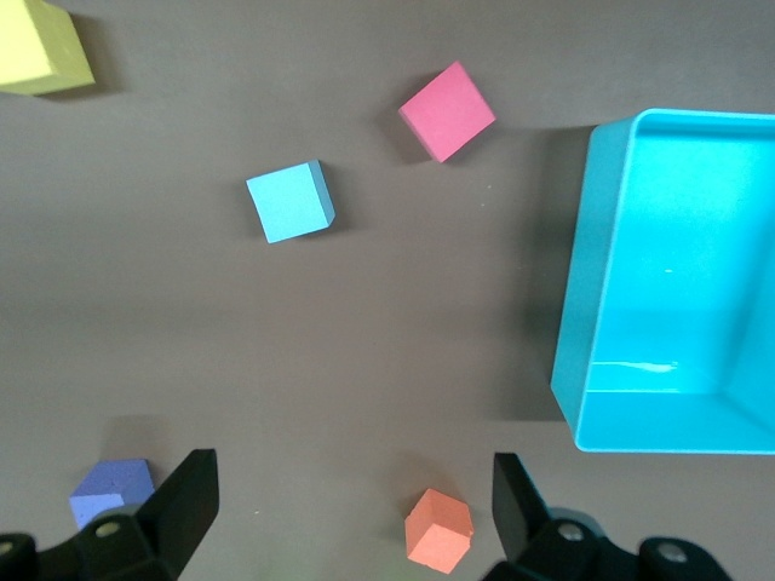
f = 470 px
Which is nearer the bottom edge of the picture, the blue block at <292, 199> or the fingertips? The fingertips.
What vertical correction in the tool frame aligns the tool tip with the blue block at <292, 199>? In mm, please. 113 millimeters up.
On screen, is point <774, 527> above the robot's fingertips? No.
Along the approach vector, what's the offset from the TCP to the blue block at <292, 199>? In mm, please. 270 millimeters.
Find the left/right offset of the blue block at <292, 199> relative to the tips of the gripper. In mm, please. 74 millimeters left.
